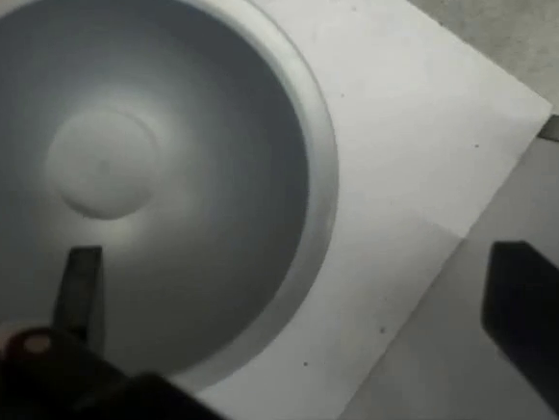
please estimate depth for the round metal basin seen at (x=103, y=60)
(Unit: millimeters) -> 260 mm.
Is the separation between the spot at pixel (x=547, y=46) and the camera under 650 mm? Return a boolean. -> False
How far is the spot at pixel (x=251, y=24) from me, looking through this camera, in millimeters? -> 246 mm.
Please give distance of the spot at pixel (x=442, y=334) from the round metal basin seen at (x=103, y=60). (Unit: millimeters) -> 162 mm.
Depth to the spot at pixel (x=89, y=198), please. (Unit: millimeters) -> 272 mm.
Quick check: how far is the spot at pixel (x=159, y=124) from the spot at pixel (x=278, y=187), in millimeters? -> 52 mm.
Depth of the spot at pixel (x=42, y=60) from the viewer, in millimeters? -> 250 mm.
please estimate depth for the spot at pixel (x=278, y=187)
(Unit: millimeters) -> 271 mm.
